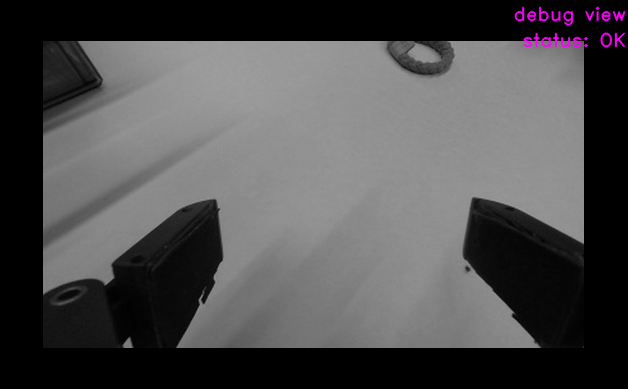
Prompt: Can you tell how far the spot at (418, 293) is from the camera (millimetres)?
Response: approximately 132 mm

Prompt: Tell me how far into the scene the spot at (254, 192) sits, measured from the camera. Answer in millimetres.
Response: approximately 153 mm

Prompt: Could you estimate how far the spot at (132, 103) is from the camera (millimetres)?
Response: approximately 179 mm

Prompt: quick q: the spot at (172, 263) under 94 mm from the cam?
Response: yes

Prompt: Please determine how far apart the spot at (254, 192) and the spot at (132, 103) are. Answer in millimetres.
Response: approximately 106 mm

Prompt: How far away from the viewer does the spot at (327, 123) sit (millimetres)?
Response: approximately 185 mm

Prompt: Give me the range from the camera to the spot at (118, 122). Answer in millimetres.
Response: approximately 169 mm

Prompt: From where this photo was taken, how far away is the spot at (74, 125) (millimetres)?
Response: approximately 165 mm

